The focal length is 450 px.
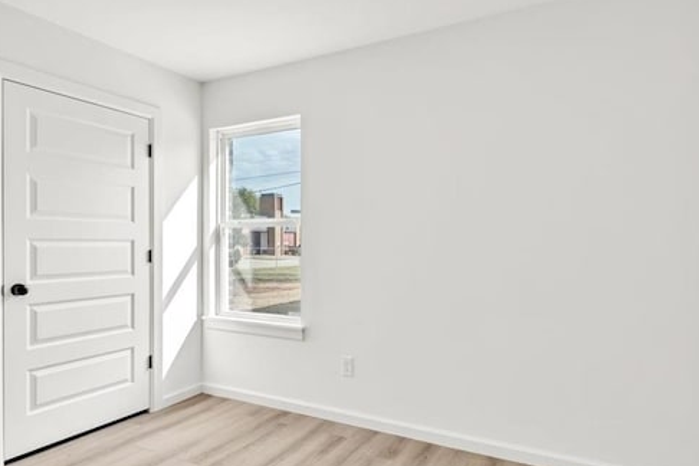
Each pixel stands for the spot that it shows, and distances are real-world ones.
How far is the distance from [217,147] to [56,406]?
205cm

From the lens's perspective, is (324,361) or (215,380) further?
(215,380)

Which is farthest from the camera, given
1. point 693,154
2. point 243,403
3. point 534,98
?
point 243,403

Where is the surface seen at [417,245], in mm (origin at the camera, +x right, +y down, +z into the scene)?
(417, 76, 2678)

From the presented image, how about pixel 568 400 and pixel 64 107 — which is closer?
pixel 568 400

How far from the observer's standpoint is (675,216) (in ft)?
6.46

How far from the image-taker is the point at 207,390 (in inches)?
142

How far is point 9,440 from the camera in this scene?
2.57m

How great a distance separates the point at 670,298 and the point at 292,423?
232cm

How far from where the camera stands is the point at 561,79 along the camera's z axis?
2.26 meters

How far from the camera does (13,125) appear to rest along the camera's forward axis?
2.63m

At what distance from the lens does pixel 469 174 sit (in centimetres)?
251

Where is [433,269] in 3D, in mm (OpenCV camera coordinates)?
(503, 219, 2620)

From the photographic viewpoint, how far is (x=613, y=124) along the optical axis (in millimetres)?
2122

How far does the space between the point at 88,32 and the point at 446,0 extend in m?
2.14

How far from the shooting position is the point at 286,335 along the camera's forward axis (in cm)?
318

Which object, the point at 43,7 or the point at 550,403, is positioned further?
the point at 43,7

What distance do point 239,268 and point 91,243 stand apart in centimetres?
103

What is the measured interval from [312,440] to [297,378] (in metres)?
0.54

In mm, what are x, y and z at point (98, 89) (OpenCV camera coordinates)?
(-1548, -885, 3018)

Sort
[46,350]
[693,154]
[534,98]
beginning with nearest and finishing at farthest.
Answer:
[693,154] → [534,98] → [46,350]

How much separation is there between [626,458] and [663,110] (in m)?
1.69

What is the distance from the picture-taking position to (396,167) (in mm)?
2766
